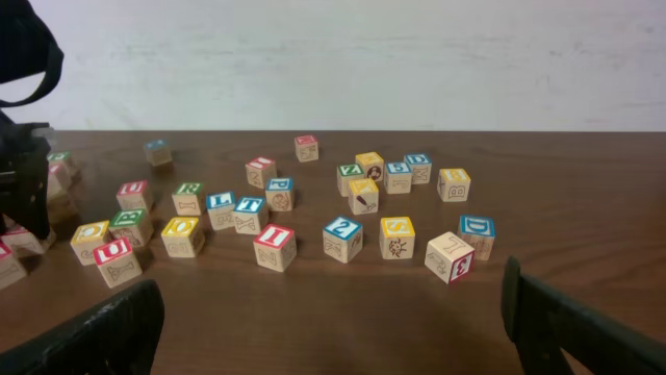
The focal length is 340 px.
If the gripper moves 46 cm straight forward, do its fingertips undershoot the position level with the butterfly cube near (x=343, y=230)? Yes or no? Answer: no
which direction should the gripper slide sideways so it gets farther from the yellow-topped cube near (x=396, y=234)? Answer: left
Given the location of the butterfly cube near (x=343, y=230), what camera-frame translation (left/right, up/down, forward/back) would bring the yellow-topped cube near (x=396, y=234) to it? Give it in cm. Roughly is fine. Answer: left 5 cm, up 0 cm and forward 1 cm
